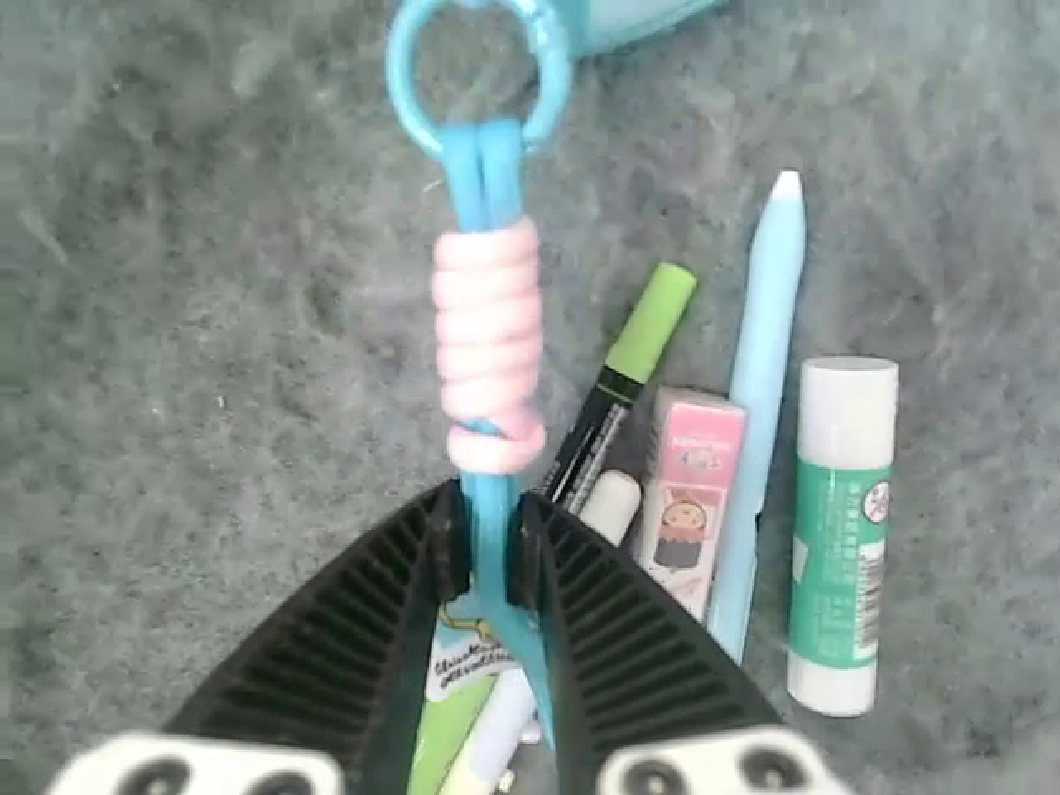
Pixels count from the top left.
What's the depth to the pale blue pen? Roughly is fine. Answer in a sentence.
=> Its depth is about 16 centimeters.
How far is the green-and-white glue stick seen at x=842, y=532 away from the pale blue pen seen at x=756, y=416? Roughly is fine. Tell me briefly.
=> approx 3 centimeters
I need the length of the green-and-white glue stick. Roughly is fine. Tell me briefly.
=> Probably 8 centimeters.
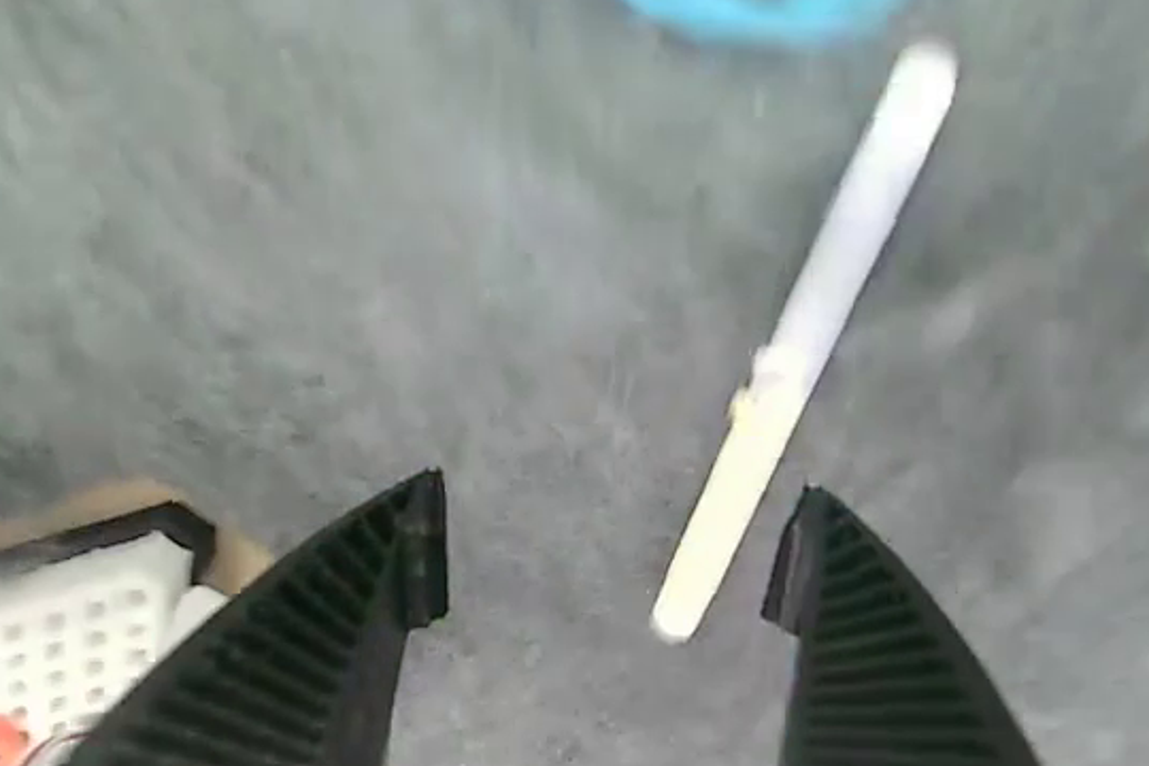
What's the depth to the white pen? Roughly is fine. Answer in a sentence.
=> Its depth is about 20 centimeters.
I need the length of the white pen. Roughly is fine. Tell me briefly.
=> Probably 15 centimeters.
